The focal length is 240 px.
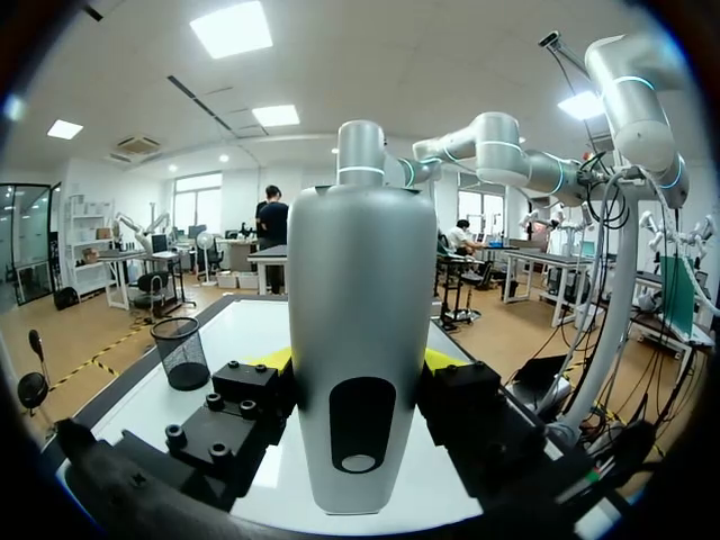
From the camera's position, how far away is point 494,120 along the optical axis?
427mm

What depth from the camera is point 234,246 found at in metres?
3.799

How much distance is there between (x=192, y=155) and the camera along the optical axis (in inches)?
137.80

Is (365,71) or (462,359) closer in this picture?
(462,359)

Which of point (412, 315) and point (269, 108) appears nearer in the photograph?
point (412, 315)

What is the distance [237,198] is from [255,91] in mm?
3489

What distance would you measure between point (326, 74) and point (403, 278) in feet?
8.945

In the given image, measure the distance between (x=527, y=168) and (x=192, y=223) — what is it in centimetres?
665.0

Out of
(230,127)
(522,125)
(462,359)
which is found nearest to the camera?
(462,359)

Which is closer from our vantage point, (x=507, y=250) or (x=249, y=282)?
(x=507, y=250)

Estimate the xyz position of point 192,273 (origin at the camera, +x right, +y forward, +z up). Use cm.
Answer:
(-390.4, 459.0, -26.9)

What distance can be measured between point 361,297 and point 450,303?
10.699 feet

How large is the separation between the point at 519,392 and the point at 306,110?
364.6cm

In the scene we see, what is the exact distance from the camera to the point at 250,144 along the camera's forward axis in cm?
363.0

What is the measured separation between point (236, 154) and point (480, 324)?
16.656ft

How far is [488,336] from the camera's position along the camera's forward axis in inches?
79.34

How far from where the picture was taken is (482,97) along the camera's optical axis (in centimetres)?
205.1

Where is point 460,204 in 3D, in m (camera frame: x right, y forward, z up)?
(2.424, 5.229, 1.399)

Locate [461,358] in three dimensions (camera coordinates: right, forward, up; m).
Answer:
(0.195, 0.398, -0.183)

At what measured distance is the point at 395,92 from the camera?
90.62 inches

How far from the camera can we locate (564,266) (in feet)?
5.994

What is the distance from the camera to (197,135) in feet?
9.449

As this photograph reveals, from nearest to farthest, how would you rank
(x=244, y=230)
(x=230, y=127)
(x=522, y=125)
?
(x=522, y=125), (x=230, y=127), (x=244, y=230)
